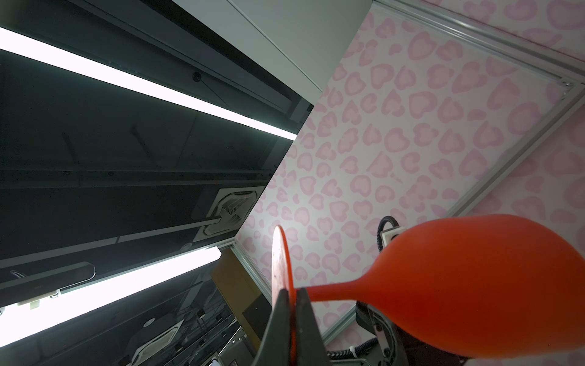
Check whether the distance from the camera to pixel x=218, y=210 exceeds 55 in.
yes

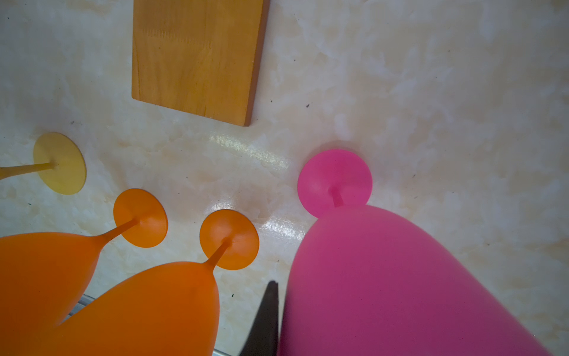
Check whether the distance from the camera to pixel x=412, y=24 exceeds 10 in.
no

